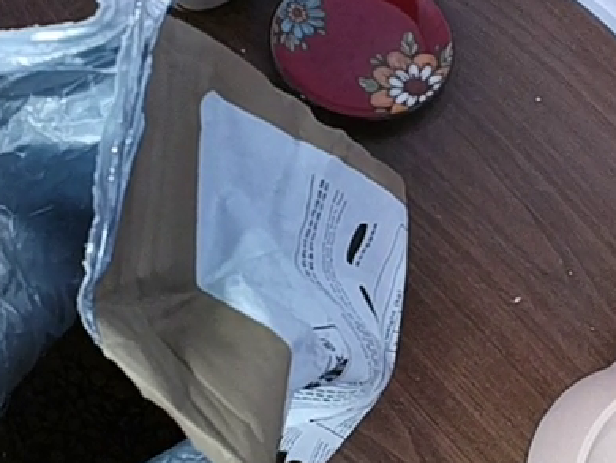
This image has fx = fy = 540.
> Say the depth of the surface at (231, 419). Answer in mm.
About 89 millimeters.
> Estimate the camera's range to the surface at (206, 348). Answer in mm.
About 100 millimeters.
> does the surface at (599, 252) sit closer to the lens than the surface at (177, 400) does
Nope.
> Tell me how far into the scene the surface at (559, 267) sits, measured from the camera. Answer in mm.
About 403 millimeters.
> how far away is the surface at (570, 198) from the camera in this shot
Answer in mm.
About 418 millimeters.
